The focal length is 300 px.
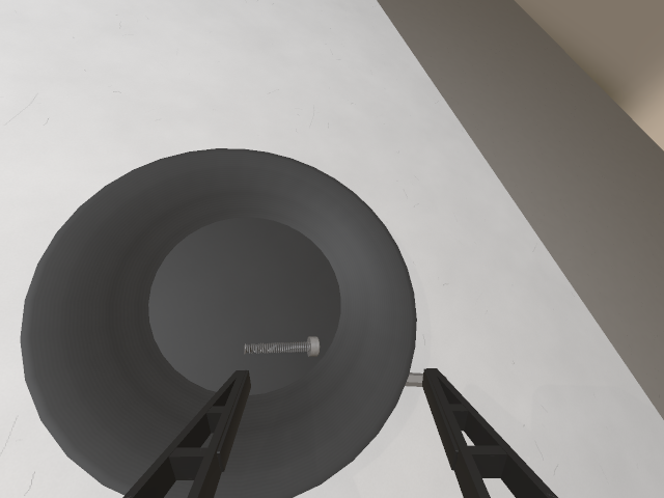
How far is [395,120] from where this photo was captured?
286mm

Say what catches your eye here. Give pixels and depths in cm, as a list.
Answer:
- bolt (286,348): 14.7 cm
- plate (192,307): 14.9 cm

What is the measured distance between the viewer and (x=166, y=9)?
261 millimetres

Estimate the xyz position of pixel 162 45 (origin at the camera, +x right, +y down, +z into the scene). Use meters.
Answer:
(-0.134, -0.161, 0.238)

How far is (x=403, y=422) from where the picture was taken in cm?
15.7

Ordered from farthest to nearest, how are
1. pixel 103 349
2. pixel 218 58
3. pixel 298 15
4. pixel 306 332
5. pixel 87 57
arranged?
pixel 298 15, pixel 218 58, pixel 87 57, pixel 306 332, pixel 103 349

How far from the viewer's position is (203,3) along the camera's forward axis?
282mm

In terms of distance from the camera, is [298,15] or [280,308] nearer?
[280,308]

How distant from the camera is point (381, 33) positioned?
0.36 metres

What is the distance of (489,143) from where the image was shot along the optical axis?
2.12 m

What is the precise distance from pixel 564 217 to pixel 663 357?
0.90 metres

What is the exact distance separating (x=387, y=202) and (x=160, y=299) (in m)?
0.16

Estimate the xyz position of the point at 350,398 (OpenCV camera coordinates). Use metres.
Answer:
(0.008, 0.070, 0.141)

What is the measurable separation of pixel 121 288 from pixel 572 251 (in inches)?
89.47

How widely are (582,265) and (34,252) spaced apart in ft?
7.56

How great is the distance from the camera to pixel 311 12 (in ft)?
1.11

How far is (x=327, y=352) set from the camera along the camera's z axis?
15.8 cm

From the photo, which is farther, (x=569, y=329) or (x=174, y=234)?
(x=569, y=329)
